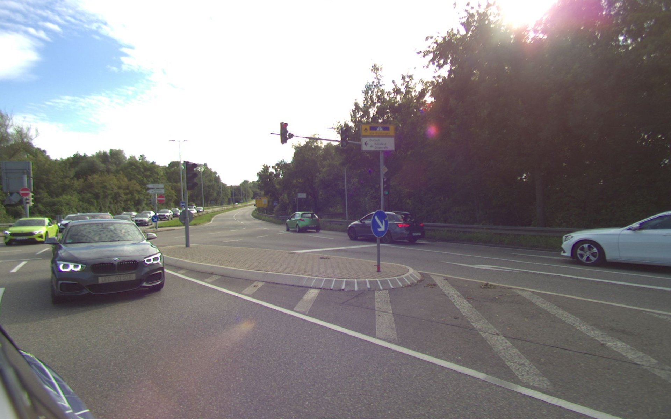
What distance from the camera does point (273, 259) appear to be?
9977mm

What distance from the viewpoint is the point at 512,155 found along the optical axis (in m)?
16.5

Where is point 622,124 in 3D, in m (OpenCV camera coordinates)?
(11.65, -3.25, 13.89)

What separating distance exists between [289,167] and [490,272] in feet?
123

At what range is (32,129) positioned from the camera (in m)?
58.8

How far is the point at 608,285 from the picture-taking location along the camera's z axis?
659 centimetres

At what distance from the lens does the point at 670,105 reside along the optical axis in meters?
13.0

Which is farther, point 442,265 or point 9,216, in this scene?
point 9,216

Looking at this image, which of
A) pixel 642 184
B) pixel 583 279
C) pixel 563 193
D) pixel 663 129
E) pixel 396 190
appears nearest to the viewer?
pixel 583 279

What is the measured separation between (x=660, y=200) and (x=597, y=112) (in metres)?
4.38

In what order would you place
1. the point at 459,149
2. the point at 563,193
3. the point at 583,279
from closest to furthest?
the point at 583,279
the point at 563,193
the point at 459,149

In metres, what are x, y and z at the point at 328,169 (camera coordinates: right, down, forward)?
(-0.20, -3.81, 35.61)

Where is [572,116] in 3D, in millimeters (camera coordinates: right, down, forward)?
(8967, -3302, 12881)

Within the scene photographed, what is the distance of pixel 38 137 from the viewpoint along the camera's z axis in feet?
196

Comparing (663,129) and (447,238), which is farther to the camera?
(447,238)

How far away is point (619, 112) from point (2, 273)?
21742 mm

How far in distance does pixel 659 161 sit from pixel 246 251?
16080 mm

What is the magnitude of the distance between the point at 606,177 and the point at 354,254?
1151 centimetres

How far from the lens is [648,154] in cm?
1421

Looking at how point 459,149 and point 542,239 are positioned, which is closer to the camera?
point 542,239

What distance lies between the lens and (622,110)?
13.9m

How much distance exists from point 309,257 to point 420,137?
14.7 metres

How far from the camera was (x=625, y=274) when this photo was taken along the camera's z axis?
7.64m
